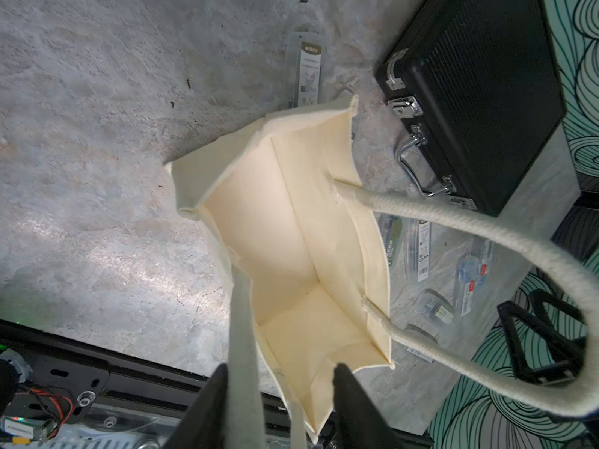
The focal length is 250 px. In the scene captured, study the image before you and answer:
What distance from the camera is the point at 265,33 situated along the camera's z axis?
10.75 inches

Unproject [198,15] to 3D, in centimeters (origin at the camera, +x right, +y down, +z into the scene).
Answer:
(-9.9, -19.0, 24.2)

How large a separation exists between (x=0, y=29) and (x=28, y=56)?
0.84 inches

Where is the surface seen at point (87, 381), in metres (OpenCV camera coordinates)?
(-0.231, 0.161, 0.256)

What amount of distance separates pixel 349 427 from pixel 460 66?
0.39 meters

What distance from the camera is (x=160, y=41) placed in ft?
0.76

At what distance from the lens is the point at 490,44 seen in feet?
1.12

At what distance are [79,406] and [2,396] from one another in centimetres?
6.5

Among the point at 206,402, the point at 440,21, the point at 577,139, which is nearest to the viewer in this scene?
the point at 206,402

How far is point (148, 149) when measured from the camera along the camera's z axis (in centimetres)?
24.9

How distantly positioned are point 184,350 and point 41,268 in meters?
0.17

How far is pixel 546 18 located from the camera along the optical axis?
37.7 cm

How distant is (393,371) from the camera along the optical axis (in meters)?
0.53

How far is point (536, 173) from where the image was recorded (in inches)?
23.58

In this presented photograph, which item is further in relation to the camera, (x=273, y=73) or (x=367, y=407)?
(x=273, y=73)

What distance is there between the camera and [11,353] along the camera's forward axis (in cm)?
21.7

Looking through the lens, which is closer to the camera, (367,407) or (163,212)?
(367,407)

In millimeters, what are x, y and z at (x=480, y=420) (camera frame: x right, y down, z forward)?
(485, 494, 706)

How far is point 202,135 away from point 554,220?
2.869 feet

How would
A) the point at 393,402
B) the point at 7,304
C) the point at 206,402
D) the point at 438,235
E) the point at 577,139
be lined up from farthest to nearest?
the point at 577,139
the point at 393,402
the point at 438,235
the point at 7,304
the point at 206,402

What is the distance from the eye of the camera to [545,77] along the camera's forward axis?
40.9 centimetres

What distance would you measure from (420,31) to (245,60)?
209 millimetres

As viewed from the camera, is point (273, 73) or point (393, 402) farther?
point (393, 402)
